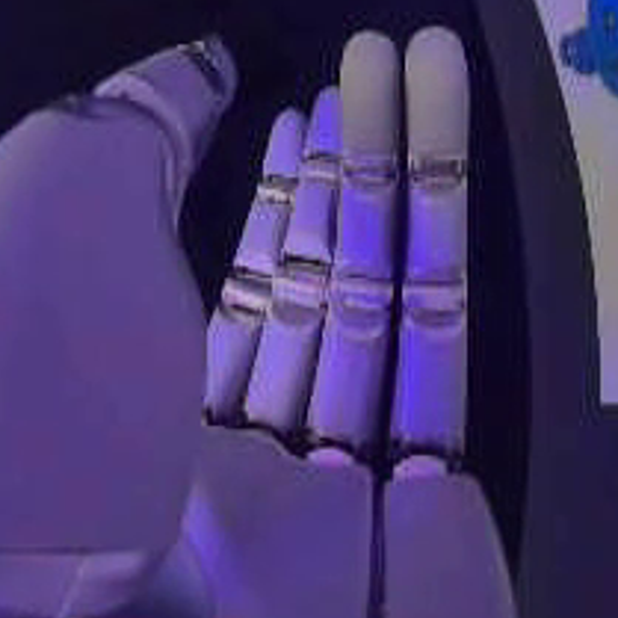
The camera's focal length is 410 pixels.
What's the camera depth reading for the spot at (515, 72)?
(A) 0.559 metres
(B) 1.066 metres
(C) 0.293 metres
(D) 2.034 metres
C
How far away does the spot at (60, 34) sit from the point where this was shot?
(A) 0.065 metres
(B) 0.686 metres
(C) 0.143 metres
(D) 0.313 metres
B
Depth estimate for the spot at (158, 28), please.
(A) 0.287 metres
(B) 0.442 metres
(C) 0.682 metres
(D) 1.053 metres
C
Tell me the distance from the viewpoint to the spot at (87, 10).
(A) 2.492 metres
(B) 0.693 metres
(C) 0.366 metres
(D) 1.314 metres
B
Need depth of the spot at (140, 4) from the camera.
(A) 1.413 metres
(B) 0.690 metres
B
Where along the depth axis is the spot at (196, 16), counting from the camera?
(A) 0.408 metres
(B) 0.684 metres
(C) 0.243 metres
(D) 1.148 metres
B
